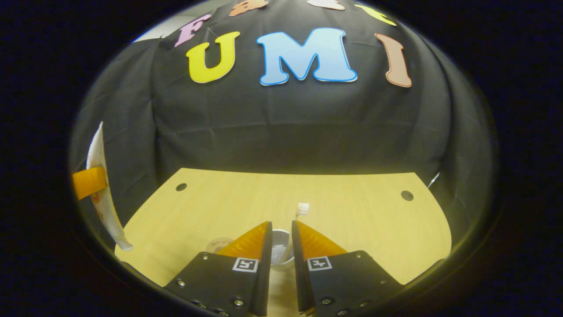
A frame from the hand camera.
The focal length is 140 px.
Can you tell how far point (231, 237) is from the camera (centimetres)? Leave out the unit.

28.4

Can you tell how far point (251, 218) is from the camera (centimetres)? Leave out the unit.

34.5

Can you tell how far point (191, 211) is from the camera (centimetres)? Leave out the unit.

35.2

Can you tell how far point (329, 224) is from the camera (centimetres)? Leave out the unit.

30.7

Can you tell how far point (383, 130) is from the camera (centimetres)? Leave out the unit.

43.1

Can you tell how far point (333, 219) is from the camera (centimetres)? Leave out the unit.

31.9

